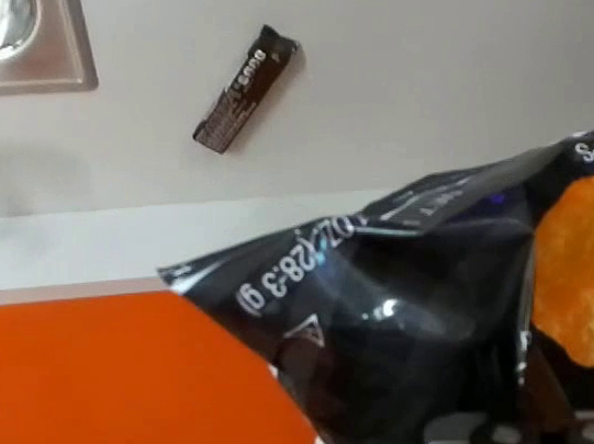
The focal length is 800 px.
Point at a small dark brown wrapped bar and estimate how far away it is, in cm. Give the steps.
Pixel: (248, 89)
Edge pixels: (207, 148), (282, 36)
Span in the image = sqrt((282 - 207)**2 + (148 - 36)**2) = 135 px
Physical span ~ 12.3 cm
Distance from the camera = focal length * physical span / span in the image = 800 * 12.3 / 135 = 72.9 cm
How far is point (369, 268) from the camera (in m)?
0.15
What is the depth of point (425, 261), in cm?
14.8
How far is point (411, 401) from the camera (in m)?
0.15
